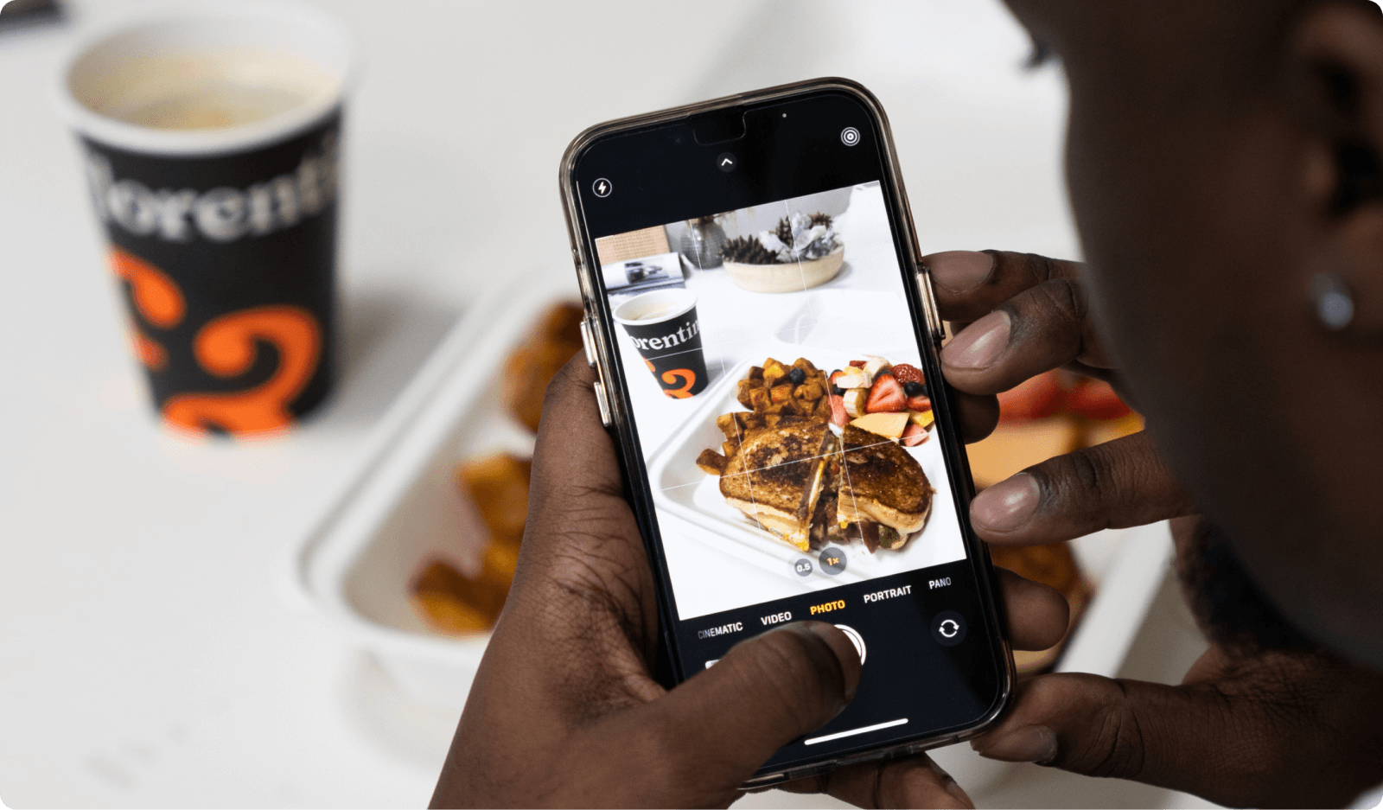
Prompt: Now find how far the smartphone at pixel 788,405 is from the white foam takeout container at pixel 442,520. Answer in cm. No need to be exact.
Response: 15 cm

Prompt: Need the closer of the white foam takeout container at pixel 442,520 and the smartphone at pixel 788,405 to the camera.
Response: The smartphone is nearer.

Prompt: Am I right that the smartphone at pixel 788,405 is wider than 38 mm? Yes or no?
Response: yes

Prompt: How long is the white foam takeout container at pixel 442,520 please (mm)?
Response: 229 mm or so.

